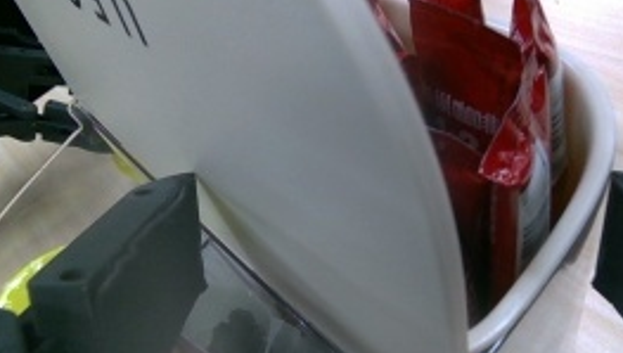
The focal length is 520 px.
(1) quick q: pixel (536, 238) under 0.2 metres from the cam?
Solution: yep
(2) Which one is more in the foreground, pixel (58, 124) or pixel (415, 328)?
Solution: pixel (415, 328)
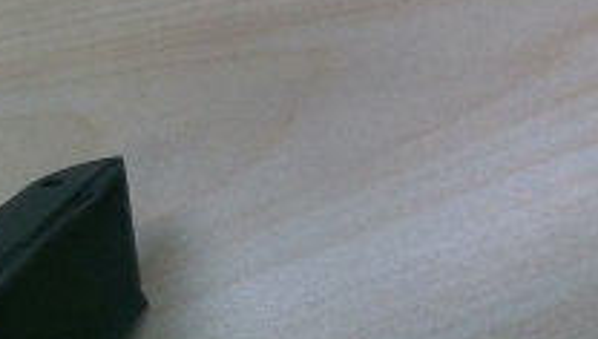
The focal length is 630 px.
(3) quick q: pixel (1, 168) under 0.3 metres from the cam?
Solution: yep
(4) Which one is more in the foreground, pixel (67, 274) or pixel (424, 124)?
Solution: pixel (67, 274)
